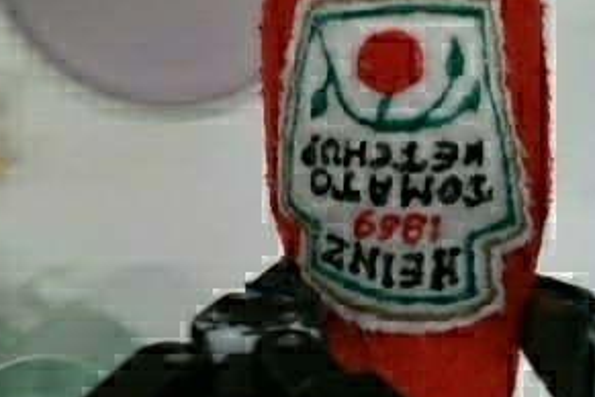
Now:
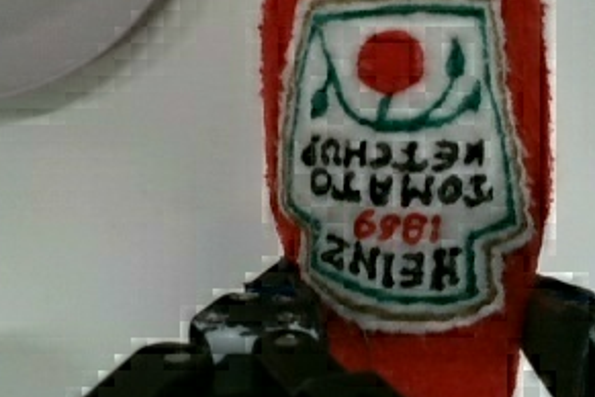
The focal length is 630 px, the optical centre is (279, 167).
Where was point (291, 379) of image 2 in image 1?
on the gripper
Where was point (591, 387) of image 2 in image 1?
on the gripper
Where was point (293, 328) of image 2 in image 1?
on the gripper
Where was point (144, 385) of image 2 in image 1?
on the gripper
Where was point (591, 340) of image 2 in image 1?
on the gripper
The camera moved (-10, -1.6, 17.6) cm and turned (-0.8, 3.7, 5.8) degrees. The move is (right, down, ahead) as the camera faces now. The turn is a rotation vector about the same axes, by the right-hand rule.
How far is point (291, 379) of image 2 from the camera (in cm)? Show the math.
Match in image 1: it moves with the camera, so can't triangulate
Estimated depth ≈ 9.7 cm
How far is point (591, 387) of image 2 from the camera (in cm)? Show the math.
Match in image 1: it moves with the camera, so can't triangulate
Estimated depth ≈ 12.0 cm
